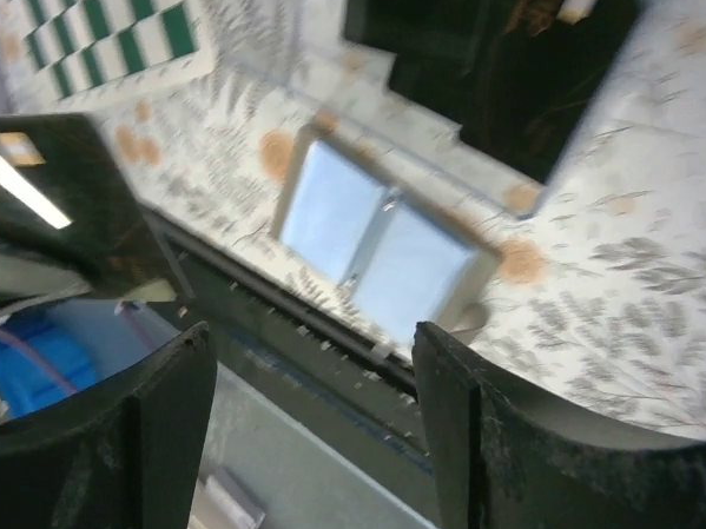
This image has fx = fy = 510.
From the viewpoint of this photo, the point at column 162, row 482 is 9.3 centimetres away.
Relative to the camera, the point at column 112, row 212 sits at a depth of 15.0 centimetres.
The distance from the point at column 112, row 212 to the point at column 315, row 344 is 31.4 centimetres.
